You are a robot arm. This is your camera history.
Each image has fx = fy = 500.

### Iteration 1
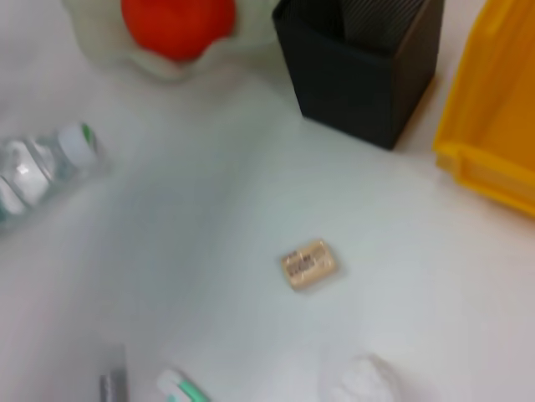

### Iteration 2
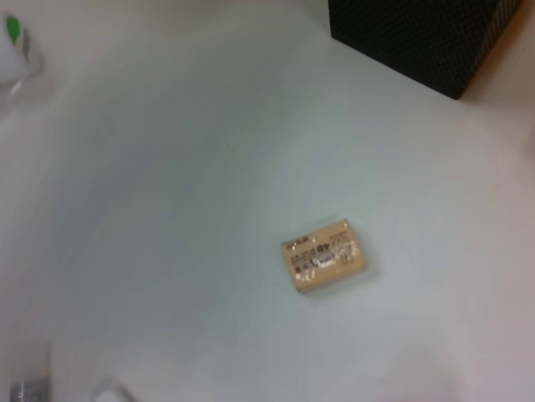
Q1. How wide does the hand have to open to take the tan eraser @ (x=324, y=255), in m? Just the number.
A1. 0.023

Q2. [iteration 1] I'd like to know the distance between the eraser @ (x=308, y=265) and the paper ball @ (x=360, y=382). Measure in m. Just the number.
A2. 0.074

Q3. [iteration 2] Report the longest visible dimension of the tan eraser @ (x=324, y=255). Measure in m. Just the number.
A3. 0.032

